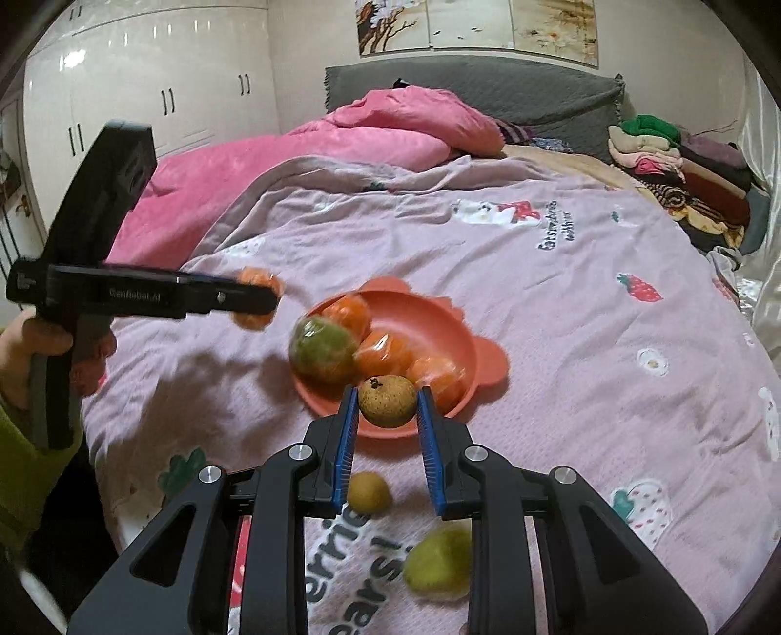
width of the green fruit near (321,349) in scene - 45 mm
range to the green fruit near (321,349) - 197 mm
closer: the small brown fruit near (389,397) or the pale purple printed blanket near (641,380) - the small brown fruit
